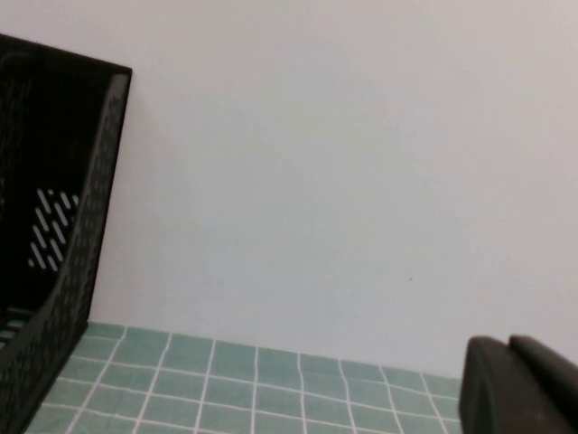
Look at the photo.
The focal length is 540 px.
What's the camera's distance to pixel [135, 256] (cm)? 50.4
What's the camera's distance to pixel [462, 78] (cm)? 48.0
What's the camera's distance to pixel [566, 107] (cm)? 49.5
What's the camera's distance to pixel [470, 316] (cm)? 54.7
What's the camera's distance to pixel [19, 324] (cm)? 48.8
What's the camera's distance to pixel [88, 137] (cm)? 47.1
